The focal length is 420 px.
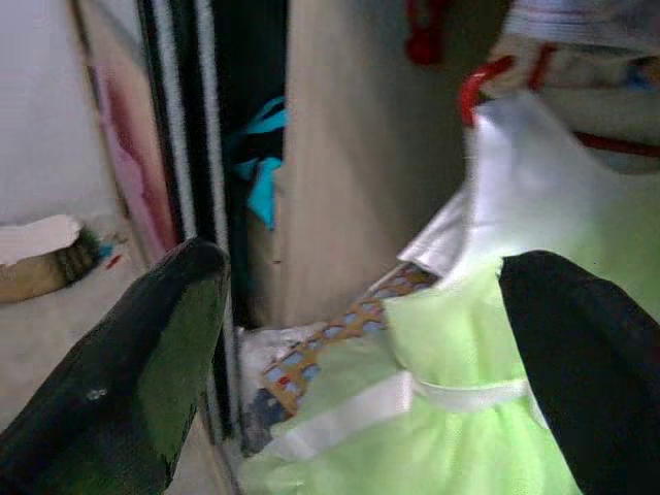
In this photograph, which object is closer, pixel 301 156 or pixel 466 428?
pixel 466 428

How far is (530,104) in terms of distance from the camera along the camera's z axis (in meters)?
0.215

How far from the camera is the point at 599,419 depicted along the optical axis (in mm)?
68

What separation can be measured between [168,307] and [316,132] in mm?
465

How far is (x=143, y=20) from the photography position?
36.2 centimetres

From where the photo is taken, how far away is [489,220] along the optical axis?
0.245m

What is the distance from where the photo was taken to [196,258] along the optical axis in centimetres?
8.3

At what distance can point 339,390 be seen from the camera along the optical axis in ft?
1.199

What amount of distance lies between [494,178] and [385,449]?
230 mm

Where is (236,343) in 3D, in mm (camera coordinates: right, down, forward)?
(-146, 153, 640)

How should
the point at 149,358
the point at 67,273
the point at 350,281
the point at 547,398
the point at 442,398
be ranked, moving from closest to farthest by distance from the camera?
the point at 149,358 → the point at 547,398 → the point at 442,398 → the point at 350,281 → the point at 67,273

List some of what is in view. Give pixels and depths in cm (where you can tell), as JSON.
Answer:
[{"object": "light green dress", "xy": [464, 414], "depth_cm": 31.1}, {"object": "red hanger", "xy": [476, 84]}]

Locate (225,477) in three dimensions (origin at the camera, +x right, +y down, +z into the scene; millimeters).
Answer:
(-189, 413, 733)

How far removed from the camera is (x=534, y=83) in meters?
0.219

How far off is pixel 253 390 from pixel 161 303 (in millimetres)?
645

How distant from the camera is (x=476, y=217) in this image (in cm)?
25.1

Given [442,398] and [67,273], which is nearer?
[442,398]

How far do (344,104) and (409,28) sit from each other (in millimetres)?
114
